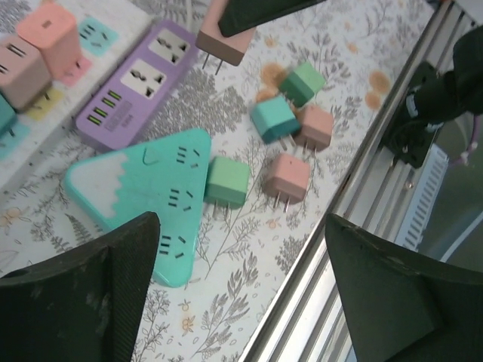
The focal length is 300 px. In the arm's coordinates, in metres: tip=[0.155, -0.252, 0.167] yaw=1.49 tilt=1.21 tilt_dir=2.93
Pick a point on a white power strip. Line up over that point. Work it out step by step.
White power strip: pixel (44, 124)
Going straight down, the gripper lands at: (196, 244)
Gap right in the picture ≈ -0.137 m
Gap up in the picture ≈ 0.093 m
Picture right, in the arm's axes = (cos(yaw), sin(yaw)) = (cos(1.49), sin(1.49)) = (0.081, 0.997)
Picture up, in the arm's axes = (-sin(yaw), cos(yaw)) = (-0.997, 0.081)
Move = gap right × picture right + gap up × picture up = -0.137 × (0.081, 0.997) + 0.093 × (-0.997, 0.081) = (-0.104, -0.129) m
New position = tip + move = (0.155, -0.252) + (-0.104, -0.129) = (0.051, -0.381) m
Length of the move = √((-0.104)² + (-0.129)²) = 0.166 m
Lined up already (within 0.02 m)? 0.166 ≥ 0.02, so no
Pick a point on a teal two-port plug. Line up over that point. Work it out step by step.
Teal two-port plug: pixel (275, 122)
Going straight down, the gripper lands at: (196, 244)
Gap right in the picture ≈ 0.083 m
Gap up in the picture ≈ 0.139 m
Picture right, in the arm's axes = (cos(yaw), sin(yaw)) = (cos(1.49), sin(1.49)) = (0.081, 0.997)
Picture up, in the arm's axes = (-sin(yaw), cos(yaw)) = (-0.997, 0.081)
Move = gap right × picture right + gap up × picture up = 0.083 × (0.081, 0.997) + 0.139 × (-0.997, 0.081) = (-0.132, 0.094) m
New position = tip + move = (0.155, -0.252) + (-0.132, 0.094) = (0.023, -0.158) m
Length of the move = √((-0.132)² + 0.094²) = 0.162 m
Lined up already (within 0.02 m)? 0.162 ≥ 0.02, so no
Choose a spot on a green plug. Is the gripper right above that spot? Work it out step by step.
Green plug: pixel (229, 175)
Going straight down, the gripper lands at: (196, 244)
Gap right in the picture ≈ 0.030 m
Gap up in the picture ≈ 0.070 m
Picture right, in the arm's axes = (cos(yaw), sin(yaw)) = (cos(1.49), sin(1.49)) = (0.081, 0.997)
Picture up, in the arm's axes = (-sin(yaw), cos(yaw)) = (-0.997, 0.081)
Move = gap right × picture right + gap up × picture up = 0.030 × (0.081, 0.997) + 0.070 × (-0.997, 0.081) = (-0.067, 0.036) m
New position = tip + move = (0.155, -0.252) + (-0.067, 0.036) = (0.088, -0.216) m
Length of the move = √((-0.067)² + 0.036²) = 0.076 m
Lined up (within 0.02 m)? 0.076 ≥ 0.02, so no
